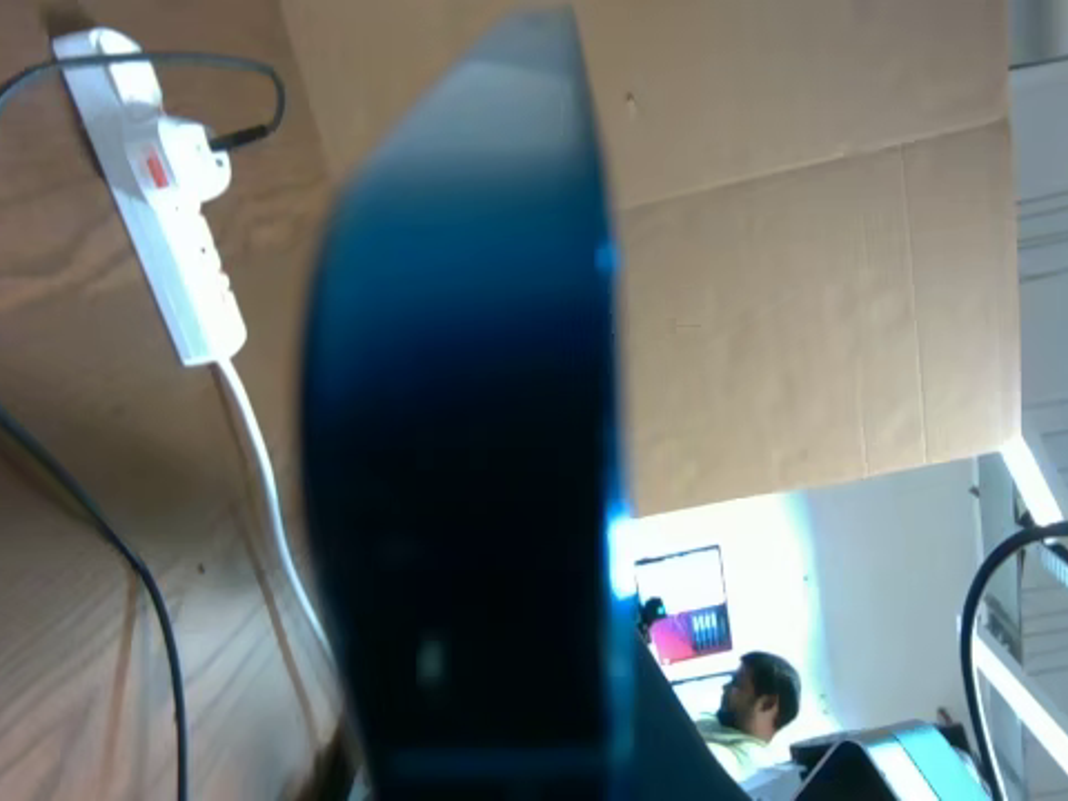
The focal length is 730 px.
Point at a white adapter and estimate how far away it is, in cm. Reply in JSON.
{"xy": [165, 174], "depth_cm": 42.5}
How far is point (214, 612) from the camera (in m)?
0.461
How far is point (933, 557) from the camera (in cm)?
343.1
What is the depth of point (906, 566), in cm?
344.5
